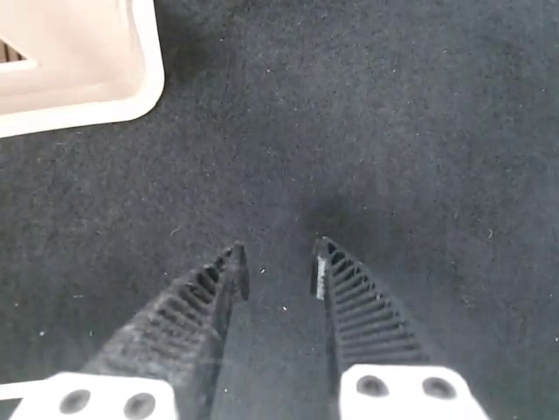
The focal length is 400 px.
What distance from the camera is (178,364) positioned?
84 millimetres

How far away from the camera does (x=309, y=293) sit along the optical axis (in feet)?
0.575

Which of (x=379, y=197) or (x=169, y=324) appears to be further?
(x=379, y=197)

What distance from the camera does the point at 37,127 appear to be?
0.166 meters

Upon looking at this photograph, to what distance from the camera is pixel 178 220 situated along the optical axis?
17.2 cm

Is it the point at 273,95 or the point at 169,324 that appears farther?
the point at 273,95

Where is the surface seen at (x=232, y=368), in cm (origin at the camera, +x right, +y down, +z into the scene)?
(-1.8, 7.1, 17.2)

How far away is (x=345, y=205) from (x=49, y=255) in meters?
0.129

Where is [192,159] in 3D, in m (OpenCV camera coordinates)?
(-0.036, -0.019, 0.173)

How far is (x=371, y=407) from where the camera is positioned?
0.072 metres

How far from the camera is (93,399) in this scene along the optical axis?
0.072 m

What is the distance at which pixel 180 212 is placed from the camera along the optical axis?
0.566 ft

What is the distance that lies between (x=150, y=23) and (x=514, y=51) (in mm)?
163

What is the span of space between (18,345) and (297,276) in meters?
0.121

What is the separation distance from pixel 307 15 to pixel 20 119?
0.428 ft

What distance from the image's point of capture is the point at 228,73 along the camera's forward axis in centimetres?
17.5

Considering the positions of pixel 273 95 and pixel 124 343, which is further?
pixel 273 95

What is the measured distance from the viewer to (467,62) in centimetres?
18.0

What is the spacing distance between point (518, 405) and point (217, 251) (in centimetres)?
15.2

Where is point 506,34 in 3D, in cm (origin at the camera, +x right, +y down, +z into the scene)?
(10.6, -7.7, 18.1)

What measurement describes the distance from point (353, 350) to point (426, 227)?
10.6 cm
